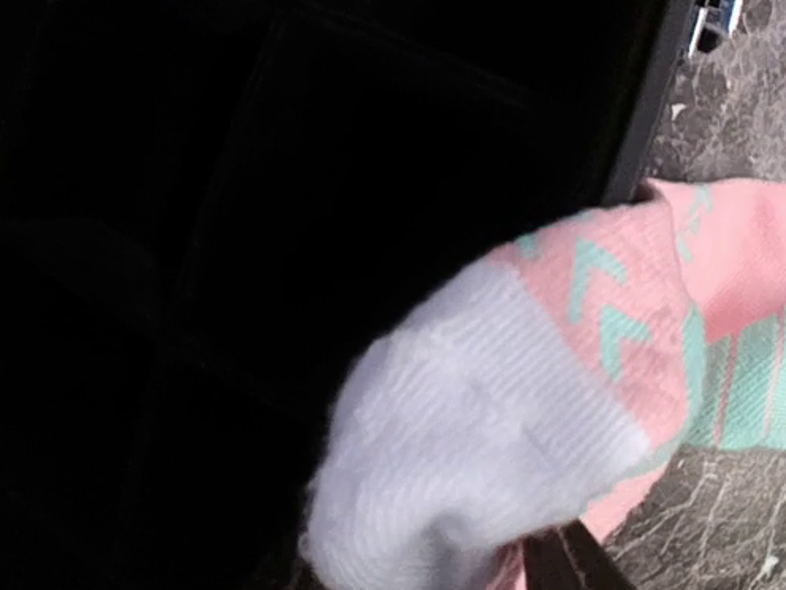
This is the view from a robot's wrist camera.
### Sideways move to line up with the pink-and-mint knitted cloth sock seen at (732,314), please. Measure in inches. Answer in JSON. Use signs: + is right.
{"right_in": 3}

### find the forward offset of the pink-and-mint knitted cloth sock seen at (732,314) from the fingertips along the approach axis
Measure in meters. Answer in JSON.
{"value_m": 0.05}

